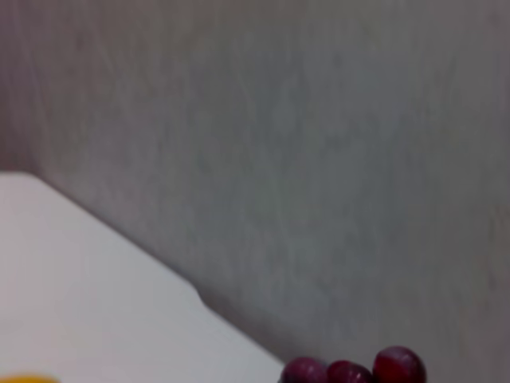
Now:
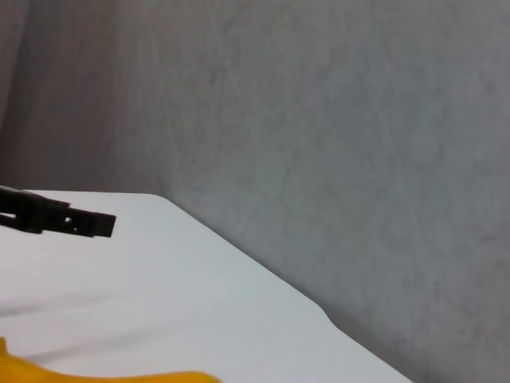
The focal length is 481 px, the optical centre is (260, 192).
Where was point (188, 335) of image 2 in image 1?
[30, 327]
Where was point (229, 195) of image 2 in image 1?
[102, 172]
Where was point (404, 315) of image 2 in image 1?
[268, 290]
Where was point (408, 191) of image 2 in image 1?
[272, 168]
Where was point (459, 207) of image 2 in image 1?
[316, 184]
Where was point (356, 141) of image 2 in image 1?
[224, 118]
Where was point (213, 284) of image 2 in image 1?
[74, 269]
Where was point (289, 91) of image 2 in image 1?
[159, 63]
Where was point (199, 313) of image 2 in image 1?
[49, 302]
